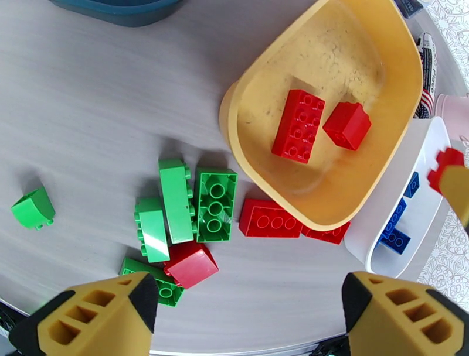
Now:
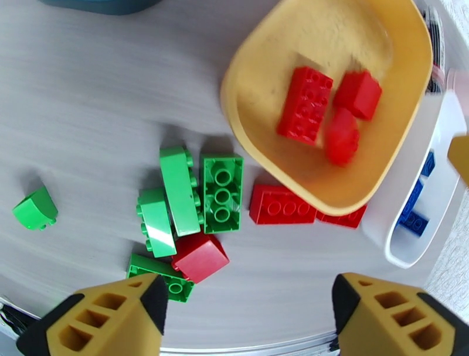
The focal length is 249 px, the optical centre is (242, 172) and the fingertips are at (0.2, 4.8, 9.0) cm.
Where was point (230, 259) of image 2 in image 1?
[220, 268]
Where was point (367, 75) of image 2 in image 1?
[358, 105]
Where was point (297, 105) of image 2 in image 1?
[291, 126]
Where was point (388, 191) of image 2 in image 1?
[371, 210]
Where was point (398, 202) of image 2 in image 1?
[381, 221]
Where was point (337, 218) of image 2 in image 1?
[321, 234]
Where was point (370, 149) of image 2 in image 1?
[357, 171]
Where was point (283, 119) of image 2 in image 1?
[277, 139]
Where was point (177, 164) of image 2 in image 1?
[176, 176]
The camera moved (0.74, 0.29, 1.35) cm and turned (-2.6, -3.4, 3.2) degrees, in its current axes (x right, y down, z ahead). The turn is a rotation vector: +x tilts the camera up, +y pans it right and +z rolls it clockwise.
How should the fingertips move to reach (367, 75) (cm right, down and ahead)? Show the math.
Match in image 1: (358, 105)
Lens distortion: small
Without the rotation = (358, 105) rotated by (2.6, 3.4, -3.2) degrees = (374, 83)
Parallax in y = 83 - 75 = 8 px, too small to triangulate
Estimated depth ≈ 20.2 cm
Right of the camera ≈ 12.1 cm
Down from the camera ≈ -9.4 cm
From the fingertips = (right, down, depth) - fingertips = (12.1, -9.4, 20.2) - (0.2, 4.8, 9.0) = (11.9, -14.2, 11.2) cm
Would the fingertips close on that exact spot? no
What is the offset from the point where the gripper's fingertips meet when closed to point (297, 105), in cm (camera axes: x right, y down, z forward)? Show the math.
Match in image 1: (291, 126)
Lens distortion: small
Without the rotation = (291, 126) rotated by (2.6, 3.4, -3.2) degrees = (304, 110)
Parallax in x = 304 - 297 = 7 px, too small to triangulate
Estimated depth ≈ 19.6 cm
Right of the camera ≈ 4.5 cm
Down from the camera ≈ -5.5 cm
From the fingertips = (right, down, depth) - fingertips = (4.5, -5.5, 19.6) - (0.2, 4.8, 9.0) = (4.3, -10.3, 10.6) cm
Would the fingertips close on that exact spot? no
